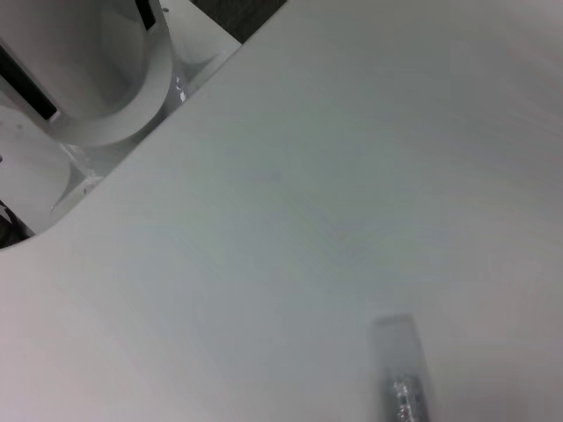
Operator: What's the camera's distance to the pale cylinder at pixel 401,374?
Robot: About 0.197 meters
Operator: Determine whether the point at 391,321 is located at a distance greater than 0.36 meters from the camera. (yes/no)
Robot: No
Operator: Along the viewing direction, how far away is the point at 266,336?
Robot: About 0.199 meters
